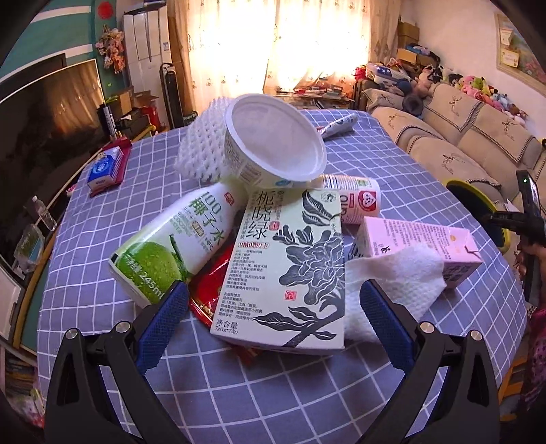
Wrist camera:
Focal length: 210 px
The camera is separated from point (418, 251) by 11.9 centimeters.
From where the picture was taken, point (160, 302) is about 8.2 centimeters away.
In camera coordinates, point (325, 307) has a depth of 10.1 centimeters.
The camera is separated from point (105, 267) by 16.8 centimeters.
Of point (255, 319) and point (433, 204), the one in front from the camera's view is point (255, 319).
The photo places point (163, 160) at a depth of 31.1 centimeters.
